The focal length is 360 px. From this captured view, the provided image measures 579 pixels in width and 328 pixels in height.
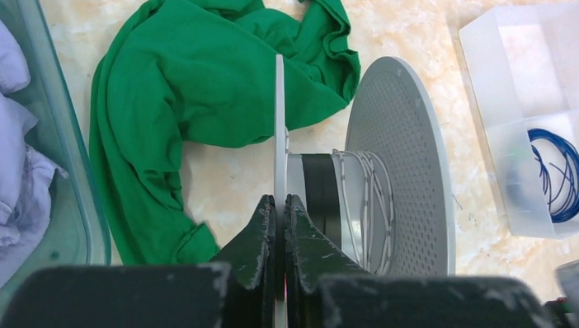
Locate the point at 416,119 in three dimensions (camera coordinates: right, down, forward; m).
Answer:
(0.057, -0.020, 0.161)

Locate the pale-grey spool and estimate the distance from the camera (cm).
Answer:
(400, 166), 17.5 cm

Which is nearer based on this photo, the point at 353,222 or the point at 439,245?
the point at 439,245

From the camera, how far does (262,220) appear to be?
0.363 ft

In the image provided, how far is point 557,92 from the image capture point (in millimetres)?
527

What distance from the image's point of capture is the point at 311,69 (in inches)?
14.46

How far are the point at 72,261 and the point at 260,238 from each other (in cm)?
29.3

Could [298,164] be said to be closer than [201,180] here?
Yes

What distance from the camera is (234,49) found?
12.88 inches

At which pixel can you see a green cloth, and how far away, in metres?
[200, 83], 0.313 metres

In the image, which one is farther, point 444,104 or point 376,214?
point 444,104

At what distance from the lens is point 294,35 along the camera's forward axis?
382 millimetres

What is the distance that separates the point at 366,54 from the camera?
0.437m

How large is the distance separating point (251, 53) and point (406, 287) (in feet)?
1.063

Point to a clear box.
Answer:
(474, 58)

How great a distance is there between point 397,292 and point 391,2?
49.7 cm

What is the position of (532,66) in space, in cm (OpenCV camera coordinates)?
(35.4, -14.3, 51.9)

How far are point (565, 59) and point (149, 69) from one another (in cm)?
58.2

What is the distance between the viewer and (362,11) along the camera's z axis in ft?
1.458

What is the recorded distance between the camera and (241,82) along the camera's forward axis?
0.327 metres
